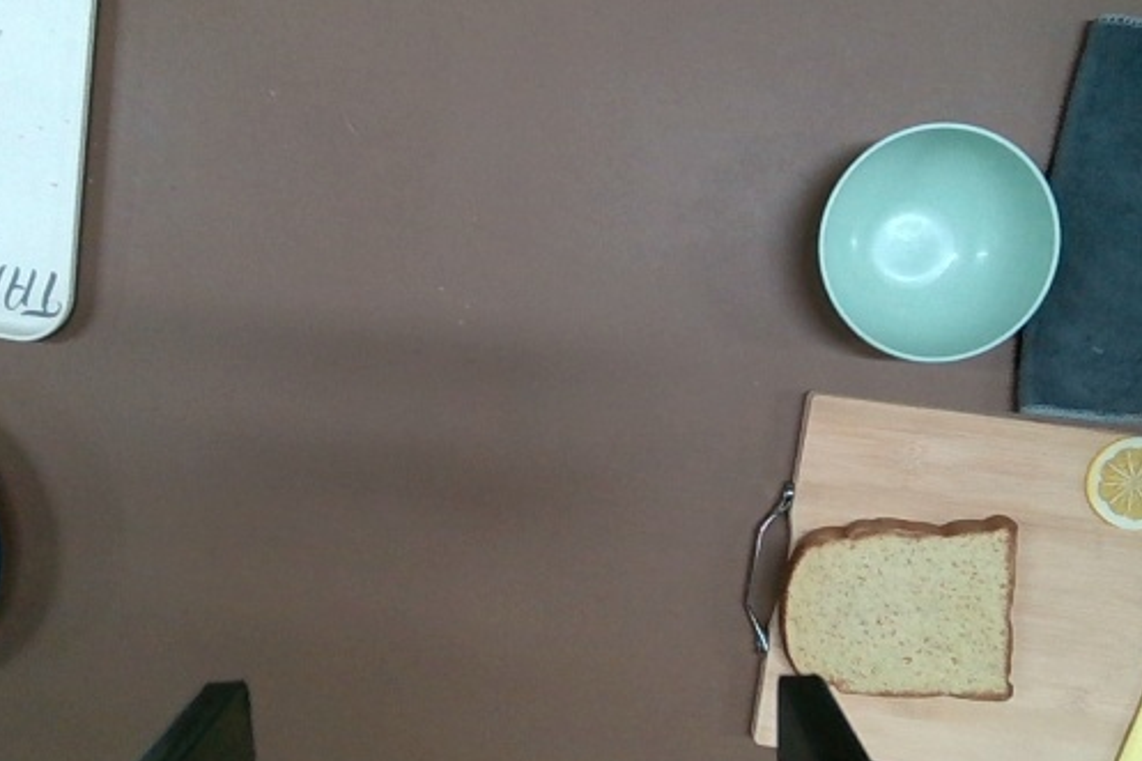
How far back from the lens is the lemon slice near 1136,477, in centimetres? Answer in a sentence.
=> From the lens, the lemon slice near 1136,477 is about 54.4 centimetres away.
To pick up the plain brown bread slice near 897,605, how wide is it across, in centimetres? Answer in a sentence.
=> To fit around the plain brown bread slice near 897,605, the fingers should spread 14.0 centimetres.
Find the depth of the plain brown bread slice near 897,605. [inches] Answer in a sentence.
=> The camera is separated from the plain brown bread slice near 897,605 by 21.6 inches.
